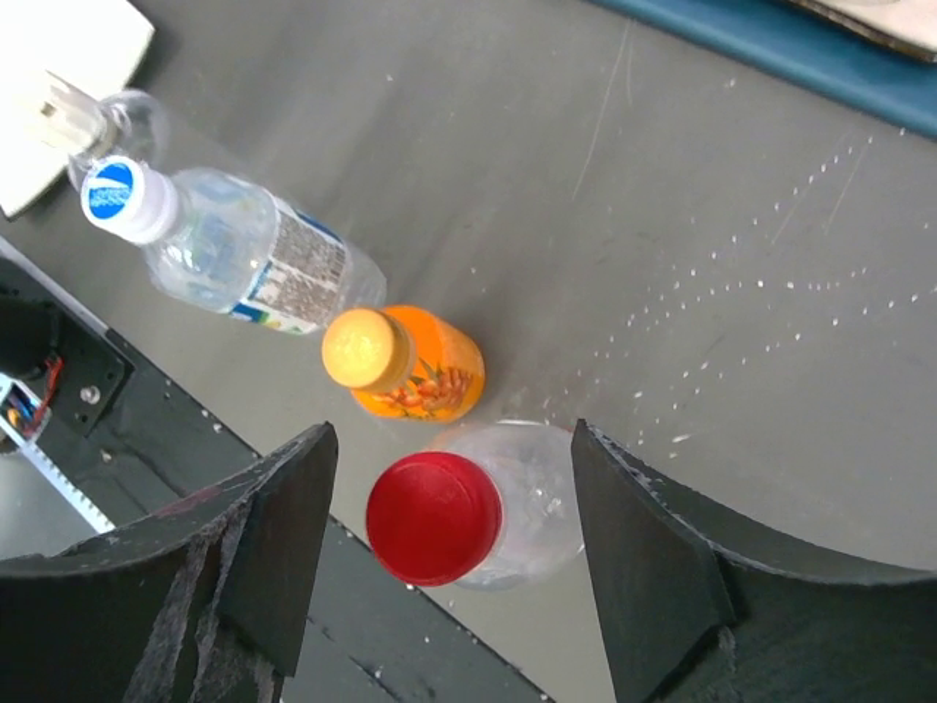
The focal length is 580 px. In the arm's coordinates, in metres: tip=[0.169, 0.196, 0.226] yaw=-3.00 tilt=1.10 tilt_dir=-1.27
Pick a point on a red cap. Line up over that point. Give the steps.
Red cap: at (434, 504)
Where the gripper would land: (561, 458)
Error right in the image: about 0.000 m
Error up in the image: about -0.017 m
Image right, in the arm's axes = (cos(yaw), sin(yaw)) = (cos(-3.00), sin(-3.00)) = (-0.990, -0.141)
Image up, in the arm's axes = (-sin(yaw), cos(yaw)) = (0.141, -0.990)
Move = error right * image right + error up * image up = 0.000 * (-0.990, -0.141) + (-0.017) * (0.141, -0.990) = (-0.002, 0.017) m
Target = tip + move = (0.169, 0.196) + (-0.002, 0.017) = (0.167, 0.213) m
Distance to move = sqrt((-0.002)^2 + 0.017^2) = 0.017 m
Already lined up (within 0.02 m)? 0.017 < 0.02, so yes
